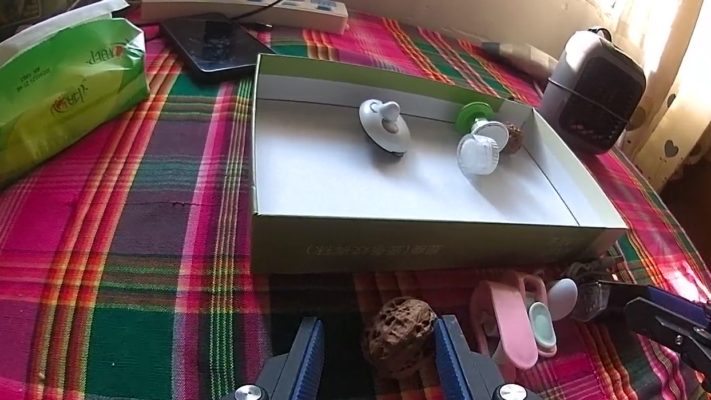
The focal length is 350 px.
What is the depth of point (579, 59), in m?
0.286
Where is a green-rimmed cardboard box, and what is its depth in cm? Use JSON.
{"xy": [336, 202], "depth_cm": 18.1}
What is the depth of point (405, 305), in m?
0.124
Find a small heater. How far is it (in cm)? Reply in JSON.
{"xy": [593, 94], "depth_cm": 30.4}
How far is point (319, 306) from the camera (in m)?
0.142
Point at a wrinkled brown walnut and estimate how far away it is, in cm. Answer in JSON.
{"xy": [399, 347], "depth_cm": 11.5}
